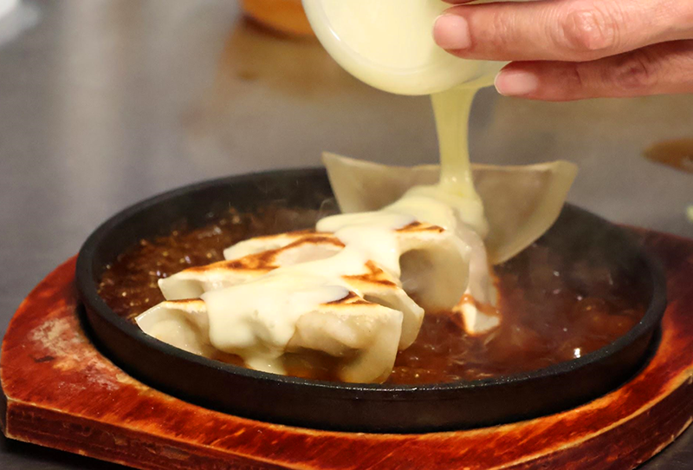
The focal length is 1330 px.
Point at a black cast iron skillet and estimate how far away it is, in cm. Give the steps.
Pixel: (332, 394)
Opposite edges: (80, 294), (644, 359)
Size in the image = sqrt((644 - 80)**2 + (359 - 294)**2) = 568 px
Actual size ~ 19.0 cm
Depth = focal length * actual size / size in the image = 1330 * 19.0 / 568 = 44.5 cm
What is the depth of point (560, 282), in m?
0.556
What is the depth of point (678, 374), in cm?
47.5
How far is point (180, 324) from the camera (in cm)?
46.2
